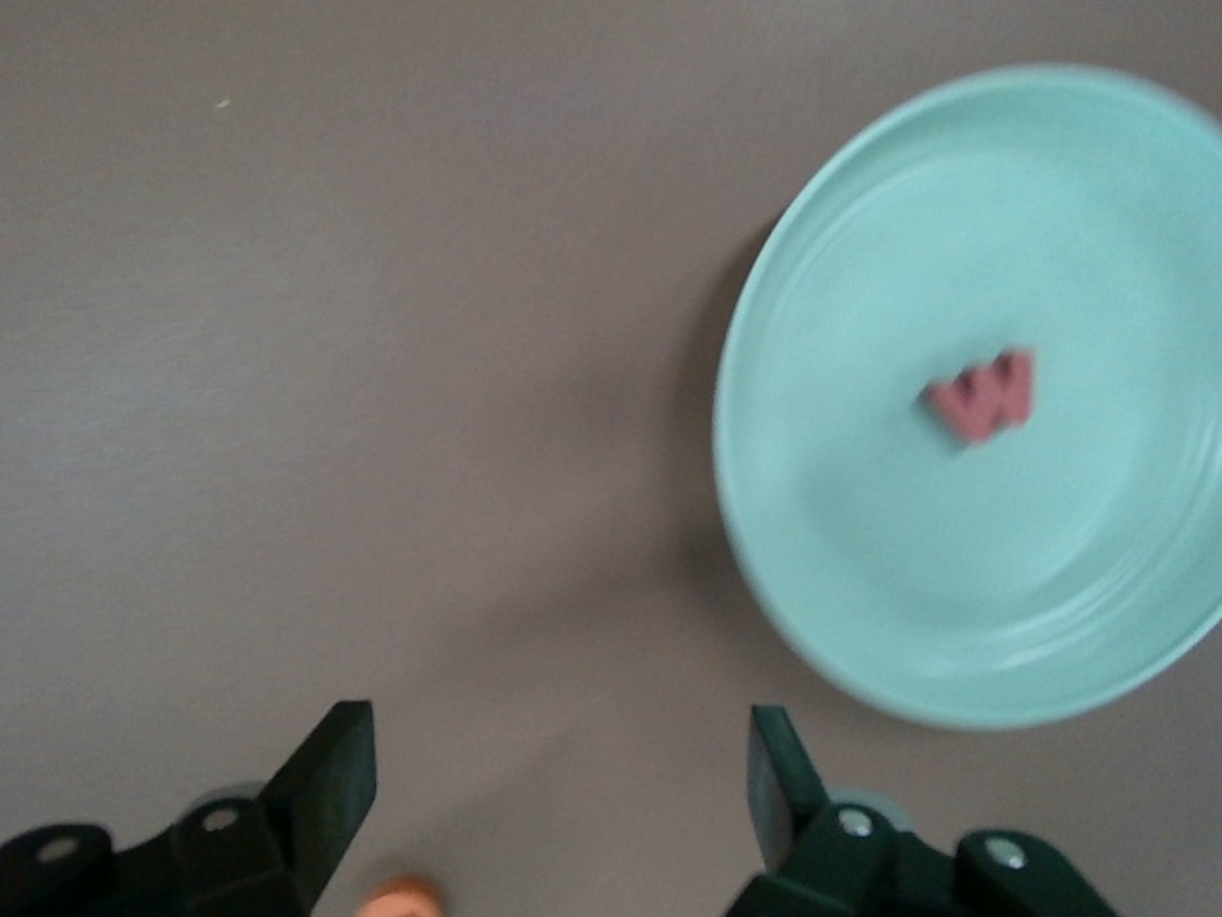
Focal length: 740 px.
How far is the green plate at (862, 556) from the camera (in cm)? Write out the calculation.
Actual size ~ 19.7 cm
Opposite edges: (968, 79), (968, 726)
Apparent size = 726 - 79 = 647 px
Distance = focal length * actual size / apparent size = 740 * 19.7 / 647 = 22.5 cm
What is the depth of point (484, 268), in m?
0.22
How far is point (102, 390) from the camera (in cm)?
21.5
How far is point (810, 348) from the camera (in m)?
0.23
